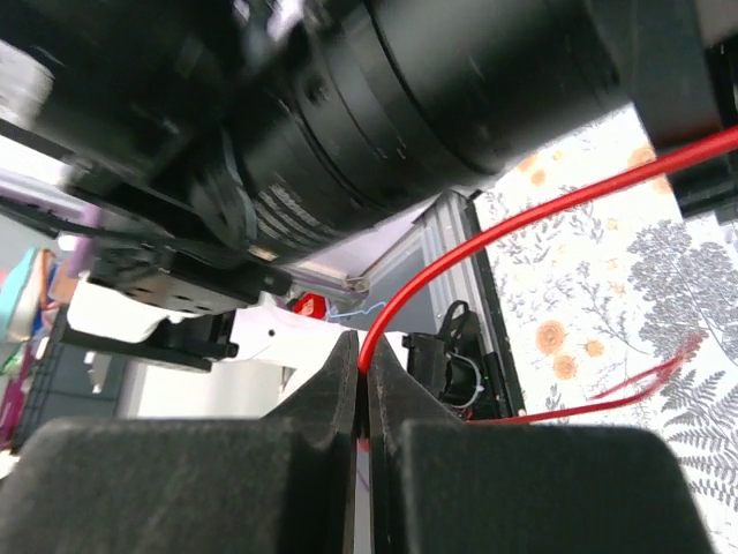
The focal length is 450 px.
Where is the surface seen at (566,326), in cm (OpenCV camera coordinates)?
(22.4, 5.0, 51.1)

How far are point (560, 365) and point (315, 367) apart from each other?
0.27 meters

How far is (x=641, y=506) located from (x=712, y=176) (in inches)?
3.42

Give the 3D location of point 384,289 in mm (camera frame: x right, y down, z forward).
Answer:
(28, 13, 836)

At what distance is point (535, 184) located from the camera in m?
0.61

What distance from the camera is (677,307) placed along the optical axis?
422 mm

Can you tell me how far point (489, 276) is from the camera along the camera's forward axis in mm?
631

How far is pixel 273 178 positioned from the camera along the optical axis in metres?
0.11

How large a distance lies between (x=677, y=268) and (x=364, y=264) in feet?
1.83

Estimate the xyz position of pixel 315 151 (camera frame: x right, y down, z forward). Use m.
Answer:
(-0.012, -0.030, 0.103)

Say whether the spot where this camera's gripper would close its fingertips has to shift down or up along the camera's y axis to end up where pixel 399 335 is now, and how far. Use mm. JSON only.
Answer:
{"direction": "down", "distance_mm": 41}

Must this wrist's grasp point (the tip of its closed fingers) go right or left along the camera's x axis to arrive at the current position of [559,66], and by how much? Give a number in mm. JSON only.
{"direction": "right", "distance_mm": 34}

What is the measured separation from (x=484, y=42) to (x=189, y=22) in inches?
2.17

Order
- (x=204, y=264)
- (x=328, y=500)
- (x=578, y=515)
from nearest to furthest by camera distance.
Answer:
1. (x=578, y=515)
2. (x=328, y=500)
3. (x=204, y=264)

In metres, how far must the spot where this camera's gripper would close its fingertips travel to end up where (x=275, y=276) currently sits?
0.04

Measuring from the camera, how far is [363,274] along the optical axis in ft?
3.00

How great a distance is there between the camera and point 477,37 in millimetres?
78

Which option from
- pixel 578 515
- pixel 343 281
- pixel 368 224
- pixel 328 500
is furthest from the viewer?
pixel 343 281

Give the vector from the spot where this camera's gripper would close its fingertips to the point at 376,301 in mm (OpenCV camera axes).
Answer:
(15, 18, 697)

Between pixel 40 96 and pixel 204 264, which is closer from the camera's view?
pixel 40 96

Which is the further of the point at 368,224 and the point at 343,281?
the point at 343,281

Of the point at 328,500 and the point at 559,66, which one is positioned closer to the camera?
the point at 328,500

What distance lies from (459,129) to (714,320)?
42.3 centimetres

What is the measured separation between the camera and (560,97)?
82mm

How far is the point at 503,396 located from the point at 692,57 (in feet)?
1.78

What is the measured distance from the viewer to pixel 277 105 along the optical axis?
0.10 metres

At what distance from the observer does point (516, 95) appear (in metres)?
0.08
